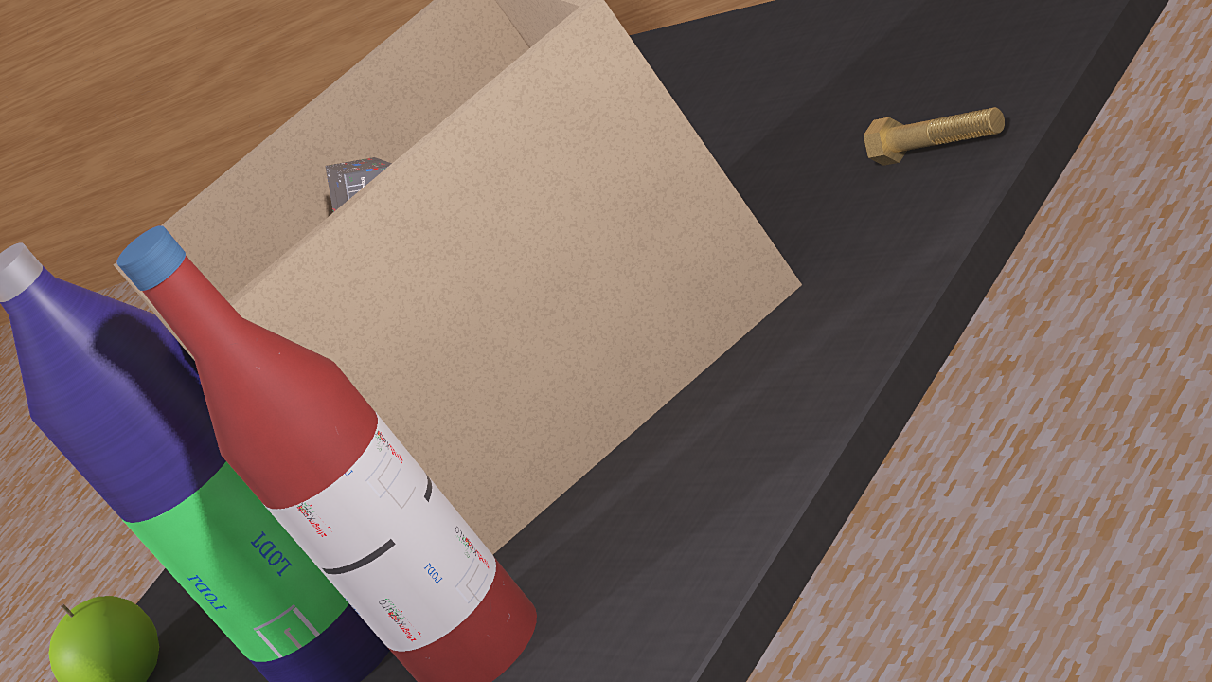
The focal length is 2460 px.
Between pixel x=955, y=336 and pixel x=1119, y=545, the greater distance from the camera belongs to pixel x=1119, y=545.
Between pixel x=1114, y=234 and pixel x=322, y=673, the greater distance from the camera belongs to pixel x=1114, y=234.
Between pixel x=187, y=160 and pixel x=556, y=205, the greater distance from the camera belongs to pixel x=187, y=160.
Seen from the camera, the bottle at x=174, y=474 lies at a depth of 1.34 m.
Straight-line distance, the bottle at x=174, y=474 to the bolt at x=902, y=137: 0.49 m.
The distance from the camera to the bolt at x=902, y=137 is 1.50 m.
